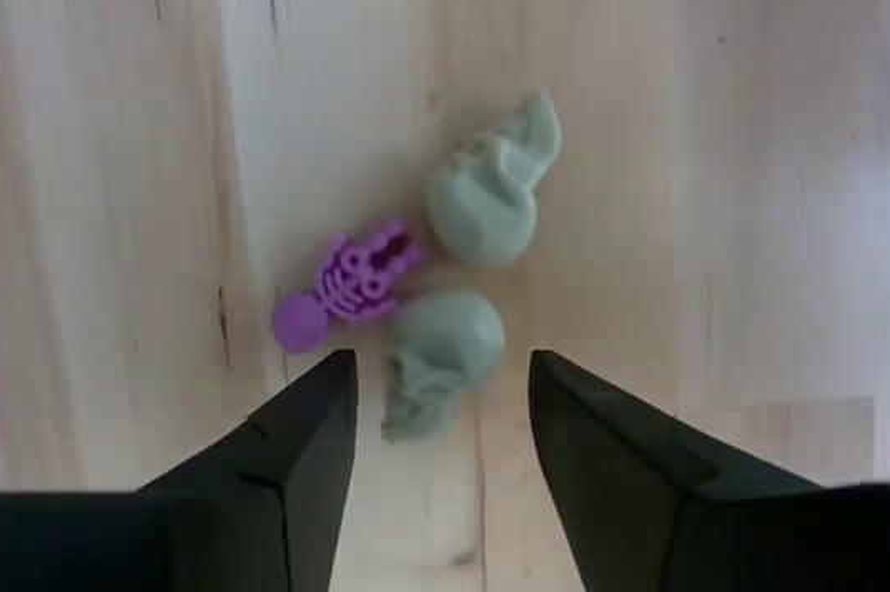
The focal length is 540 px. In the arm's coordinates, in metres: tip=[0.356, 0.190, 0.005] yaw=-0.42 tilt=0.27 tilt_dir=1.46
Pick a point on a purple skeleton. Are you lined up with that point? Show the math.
Purple skeleton: at (351, 280)
Spot straight below the gripper: (456, 380)
Error right in the picture ≈ -0.021 m
Error up in the picture ≈ 0.020 m
Picture right, in the arm's axes = (cos(yaw), sin(yaw)) = (cos(-0.42), sin(-0.42)) = (0.913, -0.408)
Picture up, in the arm's axes = (-sin(yaw), cos(yaw)) = (0.408, 0.913)
Move = error right × picture right + error up × picture up = -0.021 × (0.913, -0.408) + 0.020 × (0.408, 0.913) = (-0.011, 0.027) m
Target = tip + move = (0.356, 0.190) + (-0.011, 0.027) = (0.345, 0.217) m
Length of the move = √((-0.011)² + 0.027²) = 0.029 m
Lined up (within 0.02 m)? 0.029 ≥ 0.02, so no
